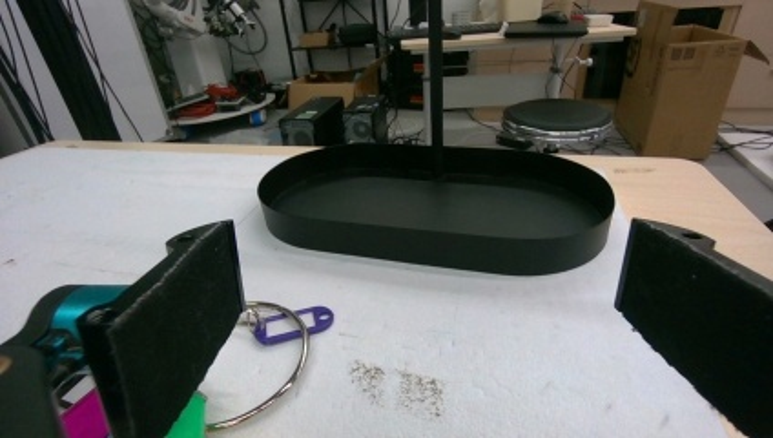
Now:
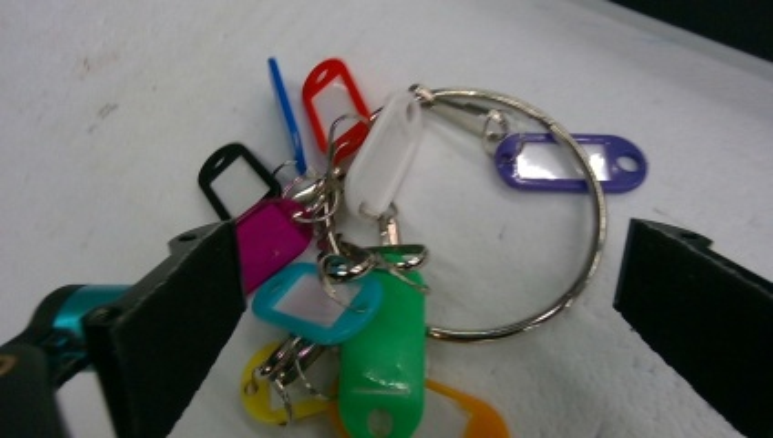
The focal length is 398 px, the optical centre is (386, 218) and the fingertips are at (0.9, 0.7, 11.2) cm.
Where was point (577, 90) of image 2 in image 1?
[298, 290]
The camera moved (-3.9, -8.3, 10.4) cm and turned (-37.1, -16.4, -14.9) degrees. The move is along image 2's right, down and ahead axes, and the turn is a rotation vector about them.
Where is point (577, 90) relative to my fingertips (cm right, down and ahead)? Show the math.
In image 1: (298, 290)
Lens distortion: small
Without the rotation = (298, 290) rotated by (37.1, 16.4, 14.9) degrees = (433, 7)
Parallax in x = 433 - 577 = -144 px
Pixels from centre = 433 - 386 = 47 px
Depth = (focal length * move right - pixels from centre * move ahead) / parallax = (398 * (-3.9) - 47 * 10.4) / (-144) = (-1552.2 - 488.8) / (-144) = -2041 / (-144) = 14.2 cm
Right of the camera = (x - centre x) * depth / focal length = (577 - 386) * 14.2 / 398 = 6.8 cm
Down from the camera = (y - centre y) * depth / focal length = (90 - 218) * 14.2 / 398 = -4.6 cm
Offset = (right, down, depth) - fingertips = (6.8, -4.6, 14.2) - (0.9, 0.7, 11.2) = (5.9, -5.3, 3.0) cm
Is that point where the fingertips would close? no
